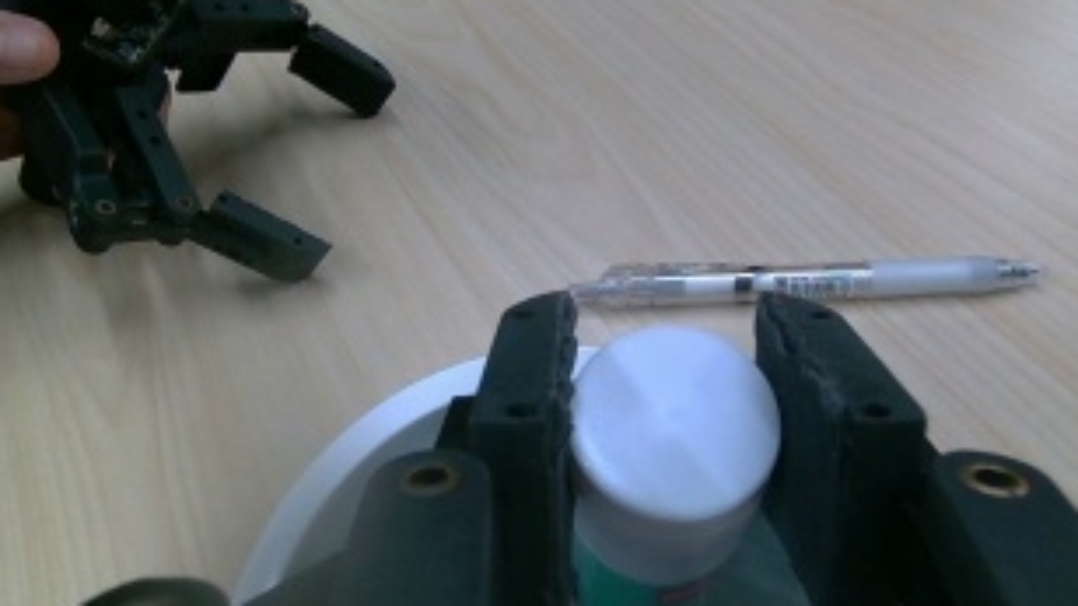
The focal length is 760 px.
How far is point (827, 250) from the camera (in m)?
0.260
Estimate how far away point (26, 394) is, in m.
0.257
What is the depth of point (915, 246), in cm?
25.6
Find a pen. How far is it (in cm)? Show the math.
Location: (666, 285)
Endpoints: (575, 286), (1034, 276)
Size in the image = sqrt((1034 - 575)**2 + (286 - 276)**2) = 459 px
Actual size ~ 14.5 cm
Distance from the camera = focal length * actual size / size in the image = 760 * 14.5 / 459 = 24.0 cm
